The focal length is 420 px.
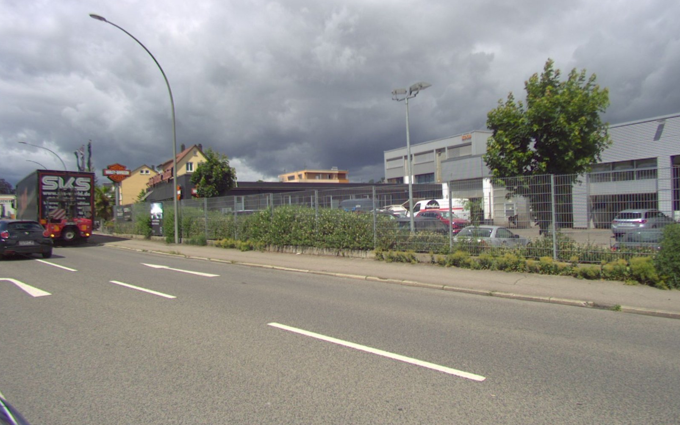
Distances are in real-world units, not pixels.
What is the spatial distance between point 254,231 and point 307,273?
20.8ft

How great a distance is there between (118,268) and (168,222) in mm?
9738

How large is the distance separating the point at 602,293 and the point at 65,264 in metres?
15.1

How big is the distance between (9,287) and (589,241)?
12391 millimetres

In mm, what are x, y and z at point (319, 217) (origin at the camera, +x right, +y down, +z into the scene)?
(-679, 165, 14372)

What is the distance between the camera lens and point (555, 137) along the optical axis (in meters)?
10.5

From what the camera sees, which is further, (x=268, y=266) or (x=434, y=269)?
(x=268, y=266)

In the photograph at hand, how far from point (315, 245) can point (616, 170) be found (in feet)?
29.3

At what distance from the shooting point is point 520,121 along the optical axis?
36.7ft

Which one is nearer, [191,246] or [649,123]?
[191,246]

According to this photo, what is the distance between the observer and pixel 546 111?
10676mm

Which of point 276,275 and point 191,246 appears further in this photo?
point 191,246

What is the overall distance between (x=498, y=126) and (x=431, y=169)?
52.1 meters

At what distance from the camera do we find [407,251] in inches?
471

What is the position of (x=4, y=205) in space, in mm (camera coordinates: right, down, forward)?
(-36834, -708, 47155)

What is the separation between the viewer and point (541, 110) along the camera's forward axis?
10482mm

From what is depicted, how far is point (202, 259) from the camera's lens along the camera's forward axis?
1493cm

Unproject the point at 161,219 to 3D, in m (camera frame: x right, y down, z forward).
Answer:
(-9.68, 0.38, 23.12)

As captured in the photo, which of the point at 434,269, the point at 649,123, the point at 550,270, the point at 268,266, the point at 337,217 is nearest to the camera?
the point at 550,270

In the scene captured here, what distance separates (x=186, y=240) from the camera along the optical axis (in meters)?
20.8

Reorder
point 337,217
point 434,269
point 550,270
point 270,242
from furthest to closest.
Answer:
point 270,242 > point 337,217 > point 434,269 > point 550,270

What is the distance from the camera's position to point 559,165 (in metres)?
10.9

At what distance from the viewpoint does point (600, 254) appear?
8.82 meters
